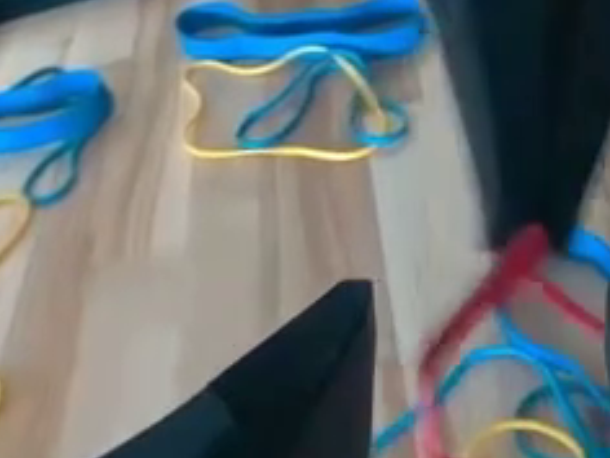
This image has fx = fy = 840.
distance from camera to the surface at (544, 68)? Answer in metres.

0.110 m

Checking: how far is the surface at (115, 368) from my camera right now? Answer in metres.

0.348 m

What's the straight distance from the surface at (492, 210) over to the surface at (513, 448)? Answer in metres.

0.174 m

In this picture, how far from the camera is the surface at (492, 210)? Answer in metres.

0.116 m

